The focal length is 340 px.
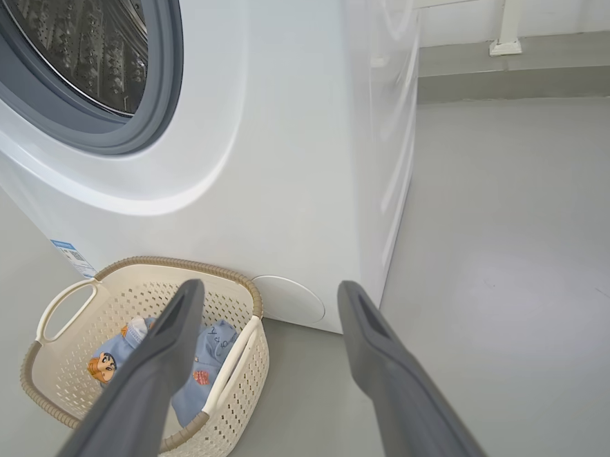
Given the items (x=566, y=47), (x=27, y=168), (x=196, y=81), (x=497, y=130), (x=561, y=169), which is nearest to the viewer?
(x=196, y=81)

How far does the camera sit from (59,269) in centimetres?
74.2

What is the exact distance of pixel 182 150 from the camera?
0.360 metres

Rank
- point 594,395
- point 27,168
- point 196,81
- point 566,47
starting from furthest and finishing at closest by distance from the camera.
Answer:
point 566,47 > point 27,168 > point 594,395 > point 196,81

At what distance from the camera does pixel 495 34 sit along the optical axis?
1.022 m

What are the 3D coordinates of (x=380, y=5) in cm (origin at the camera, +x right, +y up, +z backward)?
(5.9, 17.8, -29.8)

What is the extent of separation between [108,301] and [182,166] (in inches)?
10.65

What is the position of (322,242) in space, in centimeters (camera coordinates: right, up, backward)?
(1.6, -1.5, -35.8)

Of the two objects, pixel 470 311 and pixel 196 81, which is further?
pixel 470 311

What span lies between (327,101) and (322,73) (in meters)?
0.019

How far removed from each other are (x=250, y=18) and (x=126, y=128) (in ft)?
0.664

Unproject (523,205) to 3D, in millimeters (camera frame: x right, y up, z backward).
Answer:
(381, 38, -651)

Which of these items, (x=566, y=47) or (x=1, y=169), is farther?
(x=566, y=47)

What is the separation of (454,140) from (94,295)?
81.3 cm

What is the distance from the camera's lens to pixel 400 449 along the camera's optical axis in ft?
0.216

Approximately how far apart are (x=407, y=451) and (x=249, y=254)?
36.1cm

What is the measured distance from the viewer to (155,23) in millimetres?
275

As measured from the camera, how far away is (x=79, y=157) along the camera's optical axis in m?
0.424

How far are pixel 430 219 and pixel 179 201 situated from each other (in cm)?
45.9

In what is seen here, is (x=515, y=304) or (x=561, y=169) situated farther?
(x=561, y=169)

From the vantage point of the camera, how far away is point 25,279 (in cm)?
73.6

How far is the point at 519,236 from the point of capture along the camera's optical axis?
59.6 cm

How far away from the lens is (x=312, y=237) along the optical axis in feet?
1.171
